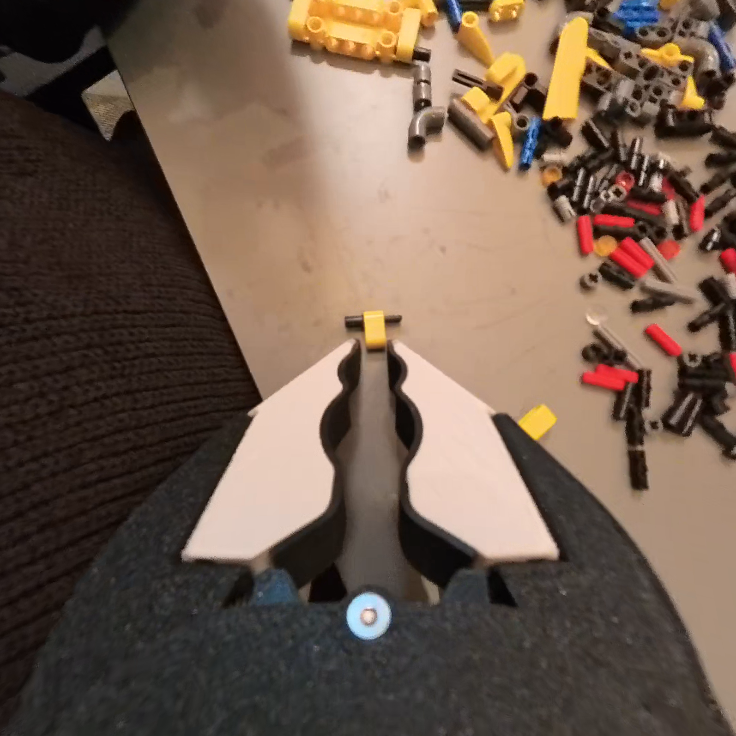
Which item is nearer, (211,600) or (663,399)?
(211,600)

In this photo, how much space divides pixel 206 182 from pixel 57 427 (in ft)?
0.387

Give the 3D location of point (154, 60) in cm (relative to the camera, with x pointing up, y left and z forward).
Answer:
(13.9, 9.6, 17.8)

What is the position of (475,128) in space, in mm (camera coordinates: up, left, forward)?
(103, -47, 164)

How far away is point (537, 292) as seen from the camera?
0.159 meters

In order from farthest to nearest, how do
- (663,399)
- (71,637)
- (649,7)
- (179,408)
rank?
(649,7)
(663,399)
(179,408)
(71,637)

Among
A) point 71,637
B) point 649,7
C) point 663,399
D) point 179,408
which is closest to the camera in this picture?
point 71,637

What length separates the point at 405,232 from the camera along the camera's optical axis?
164mm

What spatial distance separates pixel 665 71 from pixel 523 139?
0.220 ft

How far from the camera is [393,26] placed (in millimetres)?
174

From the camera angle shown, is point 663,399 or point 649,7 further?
point 649,7

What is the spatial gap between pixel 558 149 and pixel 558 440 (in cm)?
13.0

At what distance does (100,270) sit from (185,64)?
4.47 inches

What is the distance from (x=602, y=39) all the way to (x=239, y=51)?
16.1 cm

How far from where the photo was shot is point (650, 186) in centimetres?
16.0

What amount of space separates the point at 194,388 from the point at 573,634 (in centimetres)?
12.5

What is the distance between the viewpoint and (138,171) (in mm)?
181

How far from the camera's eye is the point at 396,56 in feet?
0.561

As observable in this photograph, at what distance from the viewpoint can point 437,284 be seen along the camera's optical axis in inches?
6.32

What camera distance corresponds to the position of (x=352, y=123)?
0.172 metres

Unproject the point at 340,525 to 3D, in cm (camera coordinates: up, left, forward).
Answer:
(-3.1, 0.5, 7.2)

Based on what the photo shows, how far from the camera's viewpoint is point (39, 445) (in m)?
0.098
